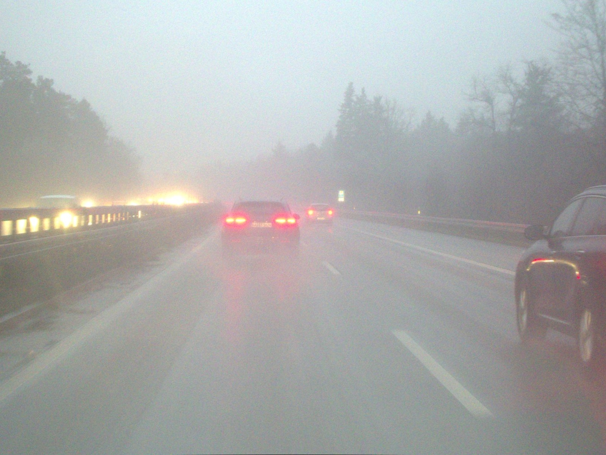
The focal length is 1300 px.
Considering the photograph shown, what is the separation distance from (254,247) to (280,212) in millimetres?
980

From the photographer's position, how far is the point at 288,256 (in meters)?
29.6

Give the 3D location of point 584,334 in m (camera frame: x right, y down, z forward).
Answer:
(2.06, 0.77, 9.54)

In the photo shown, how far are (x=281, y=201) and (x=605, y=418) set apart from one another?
805 inches

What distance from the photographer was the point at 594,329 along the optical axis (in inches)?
366

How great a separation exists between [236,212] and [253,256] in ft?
3.50

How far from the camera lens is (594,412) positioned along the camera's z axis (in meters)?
9.54

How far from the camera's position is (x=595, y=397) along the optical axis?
9.44 m

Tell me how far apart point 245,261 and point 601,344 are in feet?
67.2

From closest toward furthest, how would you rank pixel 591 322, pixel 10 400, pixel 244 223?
1. pixel 591 322
2. pixel 10 400
3. pixel 244 223

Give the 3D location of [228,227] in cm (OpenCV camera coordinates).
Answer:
(-170, 0, 2947)

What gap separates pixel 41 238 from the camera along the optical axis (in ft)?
77.6

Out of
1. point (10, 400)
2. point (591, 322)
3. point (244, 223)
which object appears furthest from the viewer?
point (244, 223)

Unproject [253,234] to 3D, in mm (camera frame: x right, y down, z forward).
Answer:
(-1120, 154, 29450)

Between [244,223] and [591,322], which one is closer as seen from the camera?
[591,322]

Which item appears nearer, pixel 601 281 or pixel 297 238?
pixel 601 281

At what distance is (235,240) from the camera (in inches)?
1163

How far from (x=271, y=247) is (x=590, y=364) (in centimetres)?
2040

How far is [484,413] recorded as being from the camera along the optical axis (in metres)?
9.65

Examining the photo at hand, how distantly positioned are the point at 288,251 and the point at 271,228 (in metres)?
0.66

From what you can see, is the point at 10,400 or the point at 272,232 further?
the point at 272,232

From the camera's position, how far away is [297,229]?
29552 millimetres

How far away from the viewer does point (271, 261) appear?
2948cm
